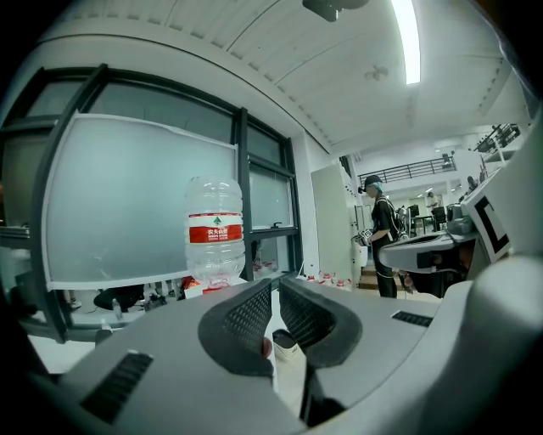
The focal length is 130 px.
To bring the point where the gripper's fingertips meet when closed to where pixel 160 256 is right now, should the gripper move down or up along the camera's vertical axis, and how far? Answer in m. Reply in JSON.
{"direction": "down", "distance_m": 0.218}

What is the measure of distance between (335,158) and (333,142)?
1.296 ft

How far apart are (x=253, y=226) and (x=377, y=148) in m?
7.80

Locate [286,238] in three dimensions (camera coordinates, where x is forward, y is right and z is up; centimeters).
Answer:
(191.5, 24.4, -31.9)

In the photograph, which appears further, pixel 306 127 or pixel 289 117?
pixel 306 127

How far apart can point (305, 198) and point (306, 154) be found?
0.67m

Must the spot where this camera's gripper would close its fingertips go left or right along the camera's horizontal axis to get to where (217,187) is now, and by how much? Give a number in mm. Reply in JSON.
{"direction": "left", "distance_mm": 193}

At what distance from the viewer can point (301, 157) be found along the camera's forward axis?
1790 mm

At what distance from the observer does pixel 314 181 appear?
1.65 m

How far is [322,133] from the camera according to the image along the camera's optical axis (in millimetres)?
2213

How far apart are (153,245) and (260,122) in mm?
1826

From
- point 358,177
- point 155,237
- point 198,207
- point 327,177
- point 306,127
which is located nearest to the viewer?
point 198,207

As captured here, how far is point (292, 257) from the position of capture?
6.031 ft

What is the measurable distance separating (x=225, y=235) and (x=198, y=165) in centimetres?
87.4

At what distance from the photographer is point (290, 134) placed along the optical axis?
184.5cm

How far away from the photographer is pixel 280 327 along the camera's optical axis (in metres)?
0.95

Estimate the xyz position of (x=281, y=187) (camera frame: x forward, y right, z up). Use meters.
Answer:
(1.738, 0.152, 0.417)

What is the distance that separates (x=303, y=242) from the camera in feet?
5.67

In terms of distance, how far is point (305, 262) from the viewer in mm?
1671

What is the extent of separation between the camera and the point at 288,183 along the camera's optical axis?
1843 mm

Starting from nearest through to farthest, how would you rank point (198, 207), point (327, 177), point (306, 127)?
point (198, 207), point (327, 177), point (306, 127)

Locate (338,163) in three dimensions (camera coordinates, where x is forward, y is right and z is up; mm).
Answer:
(1419, 858, 674)

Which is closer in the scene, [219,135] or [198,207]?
[198,207]

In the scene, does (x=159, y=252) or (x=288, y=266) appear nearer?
(x=159, y=252)

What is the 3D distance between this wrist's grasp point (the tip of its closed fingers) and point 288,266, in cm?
191.0

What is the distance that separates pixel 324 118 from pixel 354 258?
89.47 inches

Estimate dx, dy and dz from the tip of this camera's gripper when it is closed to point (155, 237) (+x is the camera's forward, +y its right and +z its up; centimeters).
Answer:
(59.4, -79.8, -8.5)
